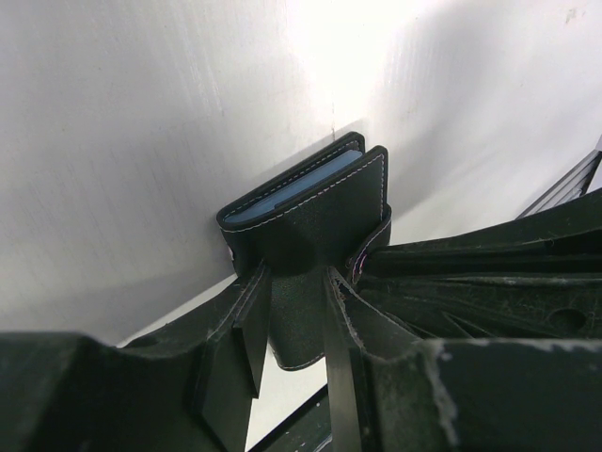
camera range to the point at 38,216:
0.097 m
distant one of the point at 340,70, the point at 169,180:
The point at 340,70
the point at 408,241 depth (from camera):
0.252 m
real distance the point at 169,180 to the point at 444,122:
0.164 m
